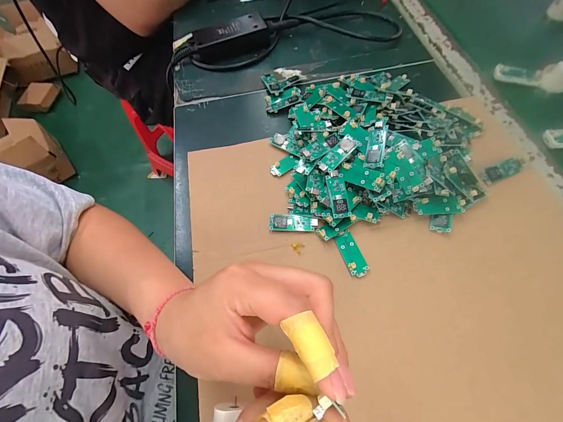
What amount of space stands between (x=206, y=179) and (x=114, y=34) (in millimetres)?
513

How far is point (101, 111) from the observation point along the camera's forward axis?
1.302 meters

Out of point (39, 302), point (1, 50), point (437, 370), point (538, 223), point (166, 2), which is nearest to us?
point (39, 302)

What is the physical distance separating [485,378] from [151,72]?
798 millimetres

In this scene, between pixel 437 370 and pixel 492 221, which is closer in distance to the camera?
pixel 437 370

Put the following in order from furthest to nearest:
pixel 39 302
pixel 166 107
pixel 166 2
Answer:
pixel 166 107
pixel 166 2
pixel 39 302

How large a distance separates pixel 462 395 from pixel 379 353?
69 millimetres

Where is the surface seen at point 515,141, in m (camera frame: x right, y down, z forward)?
(0.289, -0.085, 0.341)

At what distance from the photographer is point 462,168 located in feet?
0.970

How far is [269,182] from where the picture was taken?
33.1cm

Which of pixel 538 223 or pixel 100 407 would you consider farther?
pixel 538 223

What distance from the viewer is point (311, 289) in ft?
0.475

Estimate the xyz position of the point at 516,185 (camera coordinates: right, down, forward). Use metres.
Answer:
(0.262, -0.028, 0.308)

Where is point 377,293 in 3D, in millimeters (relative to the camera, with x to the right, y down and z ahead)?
(92, 79, 266)

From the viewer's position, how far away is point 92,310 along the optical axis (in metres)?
0.204

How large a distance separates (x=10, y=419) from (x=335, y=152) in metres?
0.306

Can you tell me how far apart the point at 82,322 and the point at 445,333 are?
0.291m

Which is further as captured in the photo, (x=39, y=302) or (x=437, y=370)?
(x=437, y=370)

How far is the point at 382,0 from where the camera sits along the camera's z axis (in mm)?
491

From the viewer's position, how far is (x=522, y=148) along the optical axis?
0.335 meters

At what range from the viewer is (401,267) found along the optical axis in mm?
278

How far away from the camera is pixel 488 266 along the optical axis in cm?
27.4

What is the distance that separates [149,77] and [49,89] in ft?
3.503
